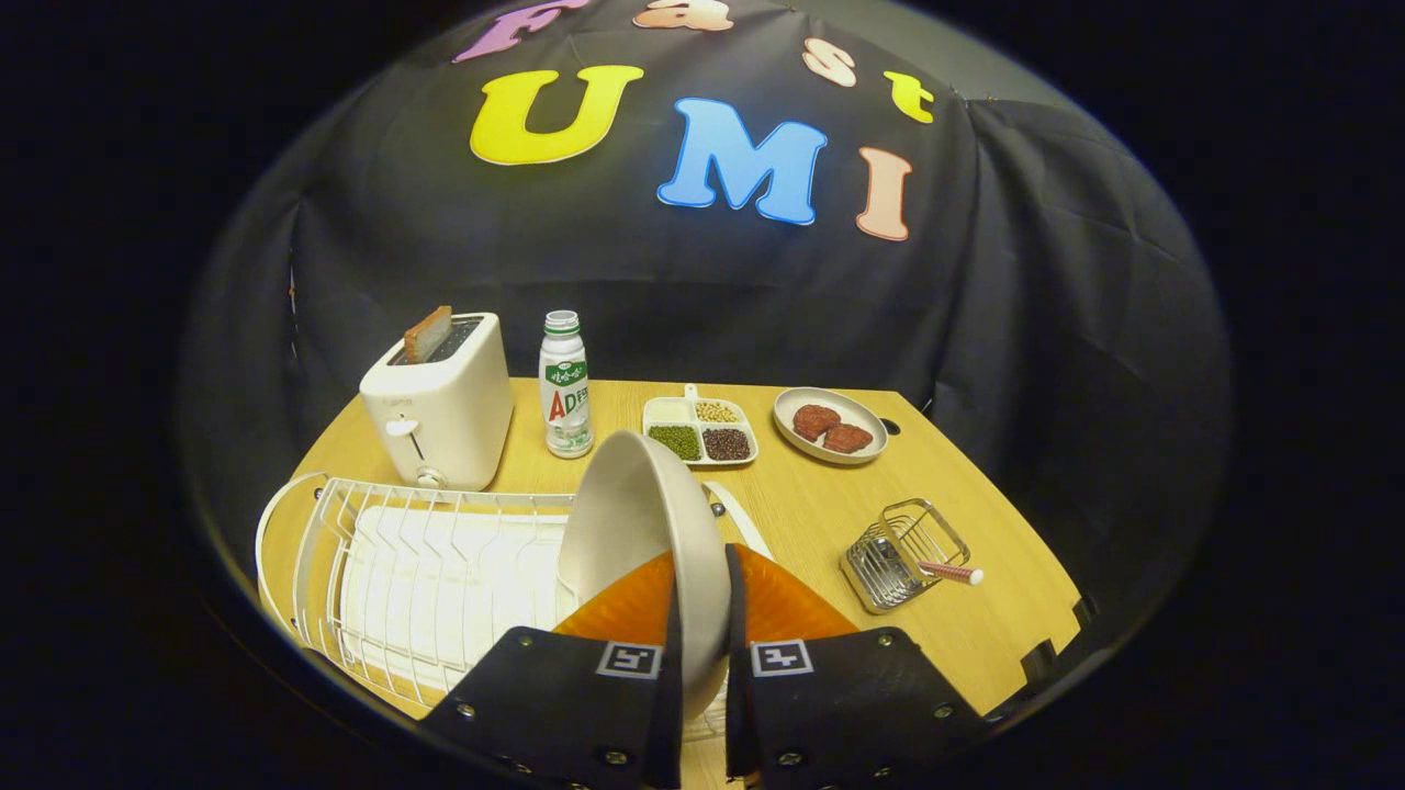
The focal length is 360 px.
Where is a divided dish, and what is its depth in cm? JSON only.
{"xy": [700, 428], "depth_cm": 49.0}
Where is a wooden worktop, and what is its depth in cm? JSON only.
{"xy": [965, 494], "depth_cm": 43.0}
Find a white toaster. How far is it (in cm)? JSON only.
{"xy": [445, 407], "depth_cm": 25.1}
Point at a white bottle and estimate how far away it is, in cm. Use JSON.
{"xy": [565, 384], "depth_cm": 34.3}
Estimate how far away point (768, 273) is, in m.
0.711
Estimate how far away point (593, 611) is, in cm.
8.5
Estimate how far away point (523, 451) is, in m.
0.397
